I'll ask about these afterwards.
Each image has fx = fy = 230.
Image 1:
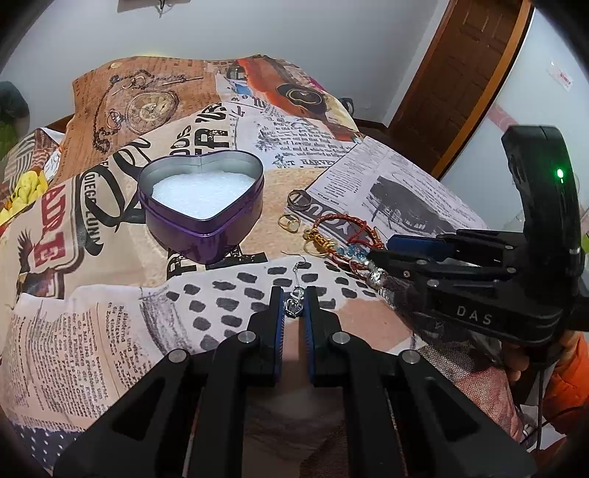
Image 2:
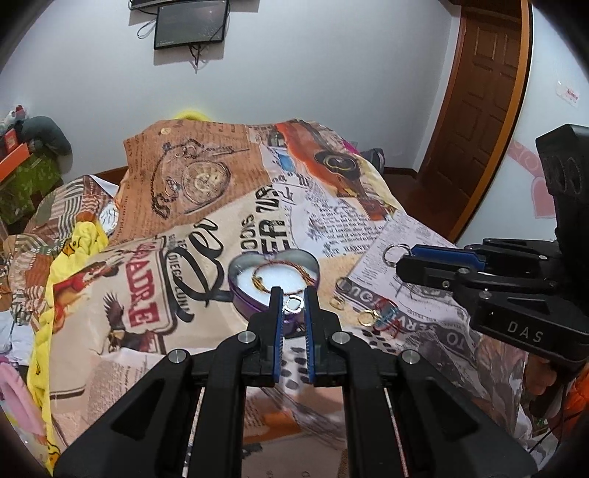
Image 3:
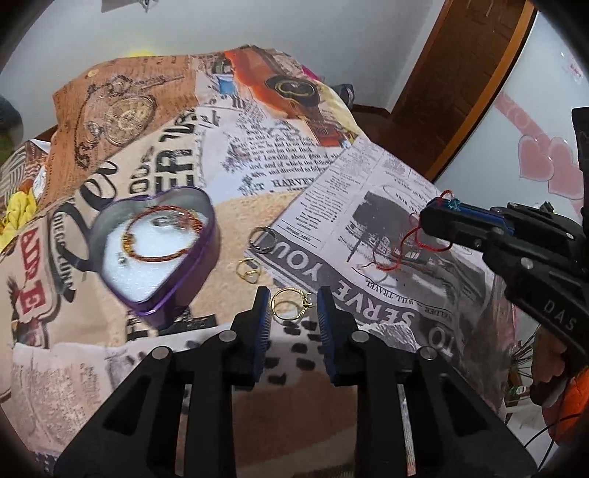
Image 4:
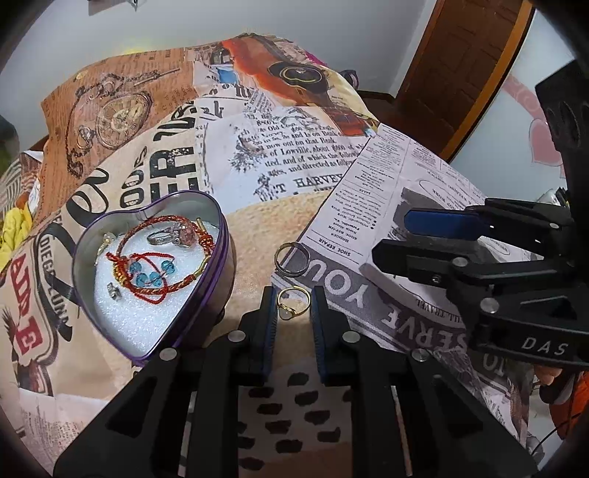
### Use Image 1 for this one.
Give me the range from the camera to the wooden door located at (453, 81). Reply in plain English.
About 1149 mm from the camera.

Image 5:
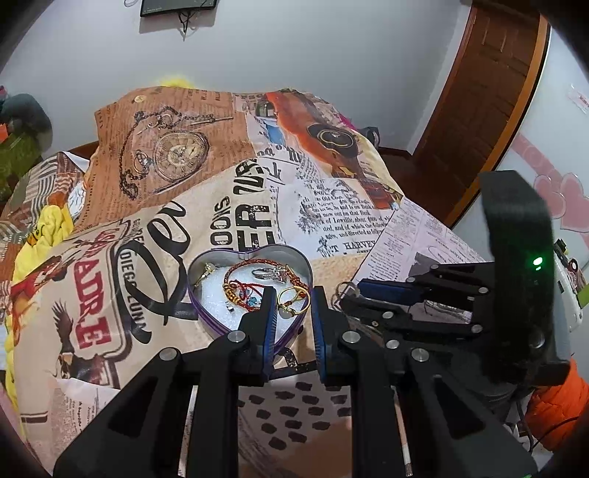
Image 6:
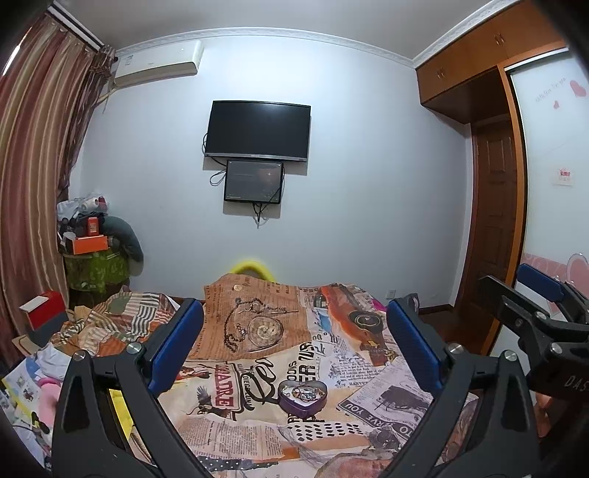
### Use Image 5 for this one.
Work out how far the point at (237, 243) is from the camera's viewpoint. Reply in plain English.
I'd say 230 mm.

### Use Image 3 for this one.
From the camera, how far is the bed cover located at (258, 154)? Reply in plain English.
Roughly 233 mm from the viewpoint.

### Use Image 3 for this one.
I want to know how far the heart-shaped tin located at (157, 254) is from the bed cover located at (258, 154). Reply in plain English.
The distance is about 154 mm.

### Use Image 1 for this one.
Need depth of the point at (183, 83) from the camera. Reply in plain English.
That's 391 mm.

